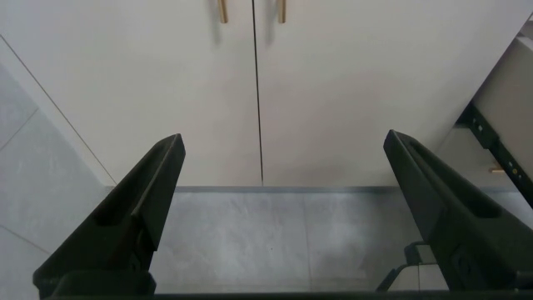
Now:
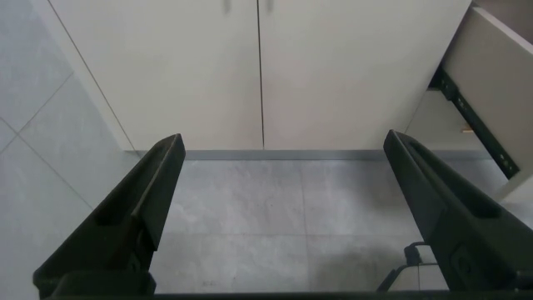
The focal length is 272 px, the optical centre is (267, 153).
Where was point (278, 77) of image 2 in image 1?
[279, 115]
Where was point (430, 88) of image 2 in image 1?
[457, 125]
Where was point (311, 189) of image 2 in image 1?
[316, 228]
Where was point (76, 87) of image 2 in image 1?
[40, 128]
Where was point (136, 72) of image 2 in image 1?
[111, 110]
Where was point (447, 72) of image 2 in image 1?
[481, 112]
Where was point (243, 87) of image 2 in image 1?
[238, 126]
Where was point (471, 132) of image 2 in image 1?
[502, 171]
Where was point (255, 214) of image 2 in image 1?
[253, 259]
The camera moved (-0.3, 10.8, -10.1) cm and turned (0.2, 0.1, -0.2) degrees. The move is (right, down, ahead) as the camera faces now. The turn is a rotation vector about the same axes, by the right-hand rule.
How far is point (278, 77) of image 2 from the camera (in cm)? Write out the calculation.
Same point in image 1: (279, 115)
Lens distortion: small
Without the rotation = (279, 115) rotated by (-0.2, -0.1, 0.2) degrees = (279, 116)
Shift in y = 116 - 77 = 39 px
Pixels from centre = 116 - 153 = -37 px
Depth = (focal length × move down - pixels from centre × move ahead) / shift = (272 × 10.8 - (-37) × (-10.1)) / 39 = (2937.6 - 373.7) / 39 = 2563.9 / 39 = 65.7 cm
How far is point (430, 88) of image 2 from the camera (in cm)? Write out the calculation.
Same point in image 1: (457, 125)
Lens distortion: small
Without the rotation = (457, 125) rotated by (-0.2, -0.1, 0.2) degrees = (456, 127)
Shift in y = 127 - 88 = 39 px
Pixels from centre = 127 - 153 = -26 px
Depth = (focal length × move down - pixels from centre × move ahead) / shift = (272 × 10.8 - (-26) × (-10.1)) / 39 = (2937.6 - 262.6) / 39 = 2675 / 39 = 68.6 cm
